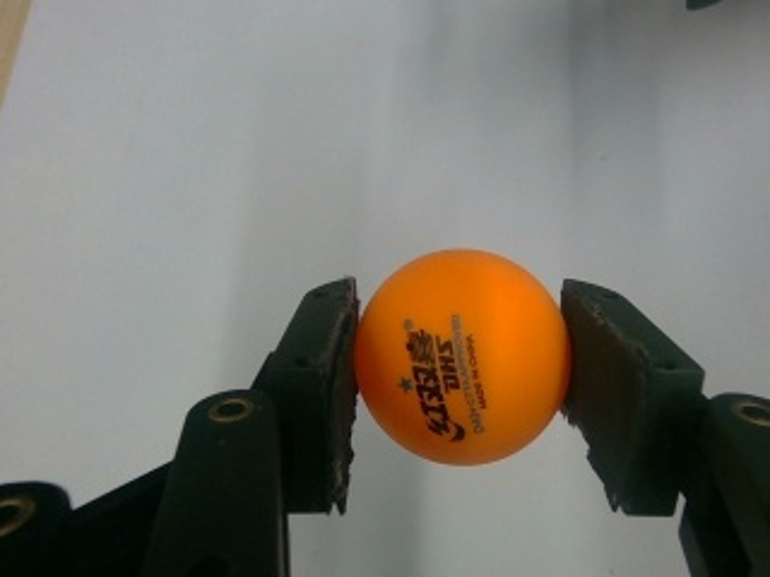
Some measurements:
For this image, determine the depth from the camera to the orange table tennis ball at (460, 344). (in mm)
Close to 74 millimeters.
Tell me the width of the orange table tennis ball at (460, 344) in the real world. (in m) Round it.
I'd say 0.03 meters.
